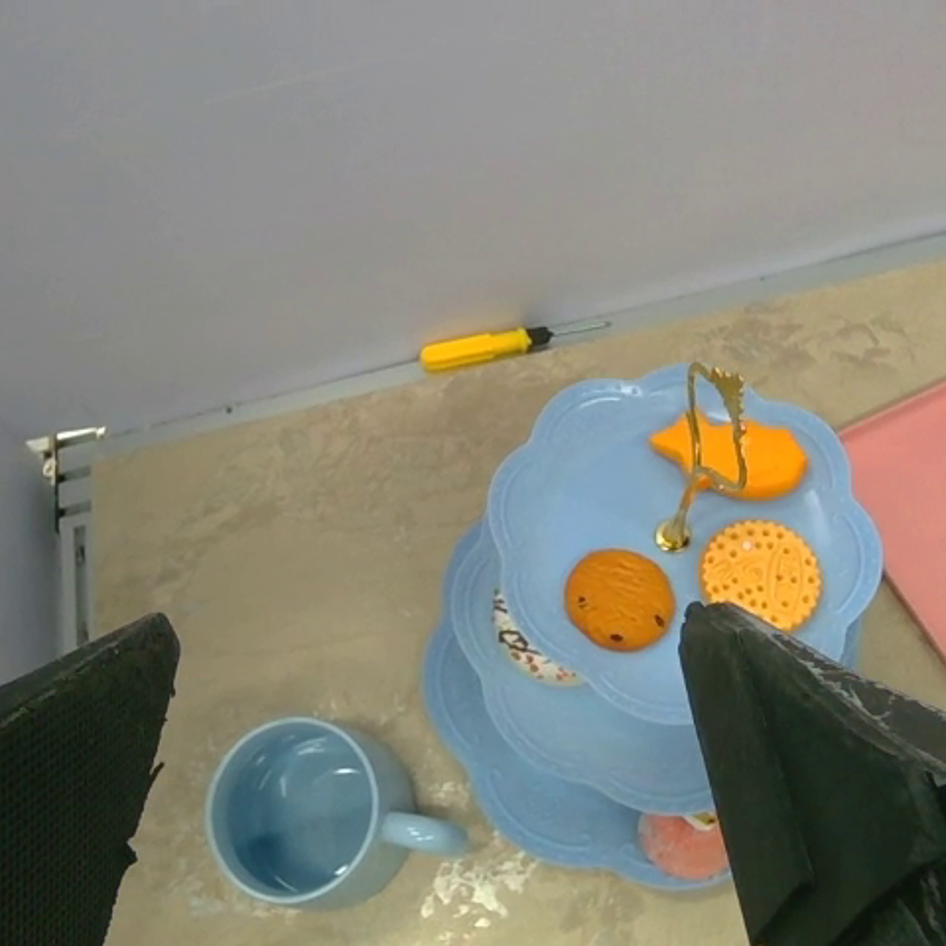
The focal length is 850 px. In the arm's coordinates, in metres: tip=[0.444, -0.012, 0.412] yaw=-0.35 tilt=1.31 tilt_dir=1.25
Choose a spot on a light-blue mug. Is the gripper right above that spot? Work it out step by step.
Light-blue mug: pixel (314, 822)
Spot straight below the gripper: (526, 831)
Error right in the picture ≈ -0.123 m
Error up in the picture ≈ 0.005 m
Picture right, in the arm's axes = (cos(yaw), sin(yaw)) = (cos(-0.35), sin(-0.35)) = (0.939, -0.343)
Picture up, in the arm's axes = (-sin(yaw), cos(yaw)) = (0.343, 0.939)
Move = error right × picture right + error up × picture up = -0.123 × (0.939, -0.343) + 0.005 × (0.343, 0.939) = (-0.114, 0.047) m
Target = tip + move = (0.444, -0.012) + (-0.114, 0.047) = (0.330, 0.035) m
Length of the move = √((-0.114)² + 0.047²) = 0.123 m
Lined up (within 0.02 m)? 0.123 ≥ 0.02, so no
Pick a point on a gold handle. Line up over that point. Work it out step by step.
Gold handle: pixel (673, 537)
Spot straight below the gripper: (526, 831)
Error right in the picture ≈ 0.069 m
Error up in the picture ≈ 0.094 m
Picture right, in the arm's axes = (cos(yaw), sin(yaw)) = (cos(-0.35), sin(-0.35)) = (0.939, -0.343)
Picture up, in the arm's axes = (-sin(yaw), cos(yaw)) = (0.343, 0.939)
Move = error right × picture right + error up × picture up = 0.069 × (0.939, -0.343) + 0.094 × (0.343, 0.939) = (0.097, 0.065) m
Target = tip + move = (0.444, -0.012) + (0.097, 0.065) = (0.541, 0.053) m
Length of the move = √(0.097² + 0.065²) = 0.117 m
Lined up to begin with (within 0.02 m)? 0.117 ≥ 0.02, so no
